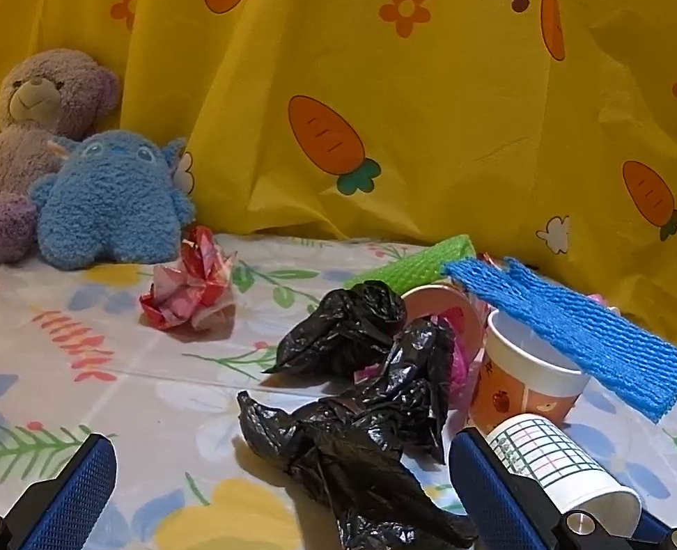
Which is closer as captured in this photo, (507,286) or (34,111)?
(507,286)

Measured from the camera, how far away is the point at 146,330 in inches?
12.06

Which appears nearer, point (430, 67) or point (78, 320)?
point (78, 320)

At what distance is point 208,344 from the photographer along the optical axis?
0.30 metres

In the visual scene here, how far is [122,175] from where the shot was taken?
420 millimetres

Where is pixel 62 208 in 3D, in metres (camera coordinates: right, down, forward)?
(-0.288, -0.079, 0.377)

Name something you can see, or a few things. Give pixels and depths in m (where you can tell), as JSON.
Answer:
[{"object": "crumpled black plastic bag", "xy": [358, 436]}, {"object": "red crumpled wrapper", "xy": [191, 289], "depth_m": 0.301}]

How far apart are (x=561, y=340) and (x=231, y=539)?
0.19m

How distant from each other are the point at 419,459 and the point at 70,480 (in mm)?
191

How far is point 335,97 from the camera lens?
1.818ft

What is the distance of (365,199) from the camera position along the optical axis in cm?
60.8

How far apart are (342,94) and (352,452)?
52.0cm

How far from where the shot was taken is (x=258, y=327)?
34.3 centimetres

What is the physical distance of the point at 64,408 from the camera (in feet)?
0.66

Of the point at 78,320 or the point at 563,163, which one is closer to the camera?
the point at 78,320

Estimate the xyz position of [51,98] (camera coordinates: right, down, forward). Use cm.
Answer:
(-37.6, -25.7, 44.6)

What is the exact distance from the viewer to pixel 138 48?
1.508ft

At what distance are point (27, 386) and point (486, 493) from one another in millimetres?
261
